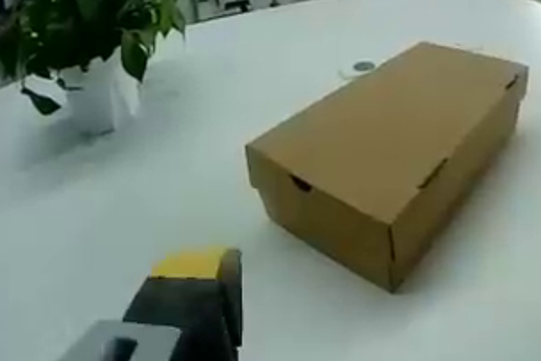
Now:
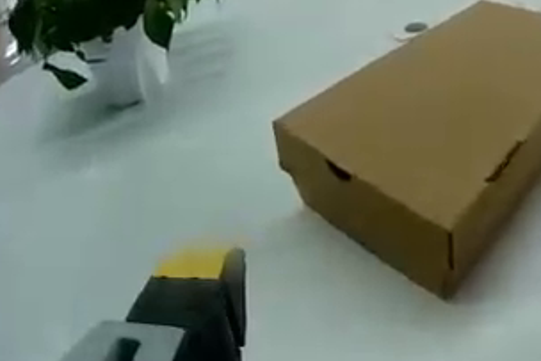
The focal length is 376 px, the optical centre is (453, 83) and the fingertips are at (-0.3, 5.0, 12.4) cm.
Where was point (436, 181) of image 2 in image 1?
[379, 188]
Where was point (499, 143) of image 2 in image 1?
[430, 159]
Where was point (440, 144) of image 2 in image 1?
[382, 161]
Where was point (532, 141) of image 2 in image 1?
[459, 158]
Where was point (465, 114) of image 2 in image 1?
[403, 138]
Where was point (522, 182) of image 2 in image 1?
[454, 194]
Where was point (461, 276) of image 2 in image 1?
[406, 272]
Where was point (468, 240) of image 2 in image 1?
[410, 241]
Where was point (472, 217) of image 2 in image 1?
[408, 216]
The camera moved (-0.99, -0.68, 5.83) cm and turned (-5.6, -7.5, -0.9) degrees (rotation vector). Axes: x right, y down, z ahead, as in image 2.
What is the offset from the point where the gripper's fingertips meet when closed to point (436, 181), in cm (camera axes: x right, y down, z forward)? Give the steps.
Same point in image 1: (379, 188)
Lens distortion: too large to triangulate
Depth ≈ 20.5 cm
Right of the camera ≈ -0.9 cm
Down from the camera ≈ 5.5 cm
Offset = (right, down, depth) - fingertips = (-0.9, 5.5, 20.5) - (-0.3, 5.0, 12.4) = (-0.6, 0.5, 8.1) cm
If I closed now, would that point be between the fingertips? no
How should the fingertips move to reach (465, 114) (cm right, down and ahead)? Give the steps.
Same point in image 1: (403, 138)
Lens distortion: too large to triangulate
Depth ≈ 25.8 cm
Right of the camera = (x - centre x) × depth / focal length = (465 - 453) × 25.8 / 376 = 0.8 cm
Down from the camera = (y - centre y) × depth / focal length = (114 - 83) × 25.8 / 376 = 2.1 cm
Offset = (right, down, depth) - fingertips = (0.8, 2.1, 25.8) - (-0.3, 5.0, 12.4) = (1.1, -2.9, 13.4) cm
If I closed now, would that point be between the fingertips? no
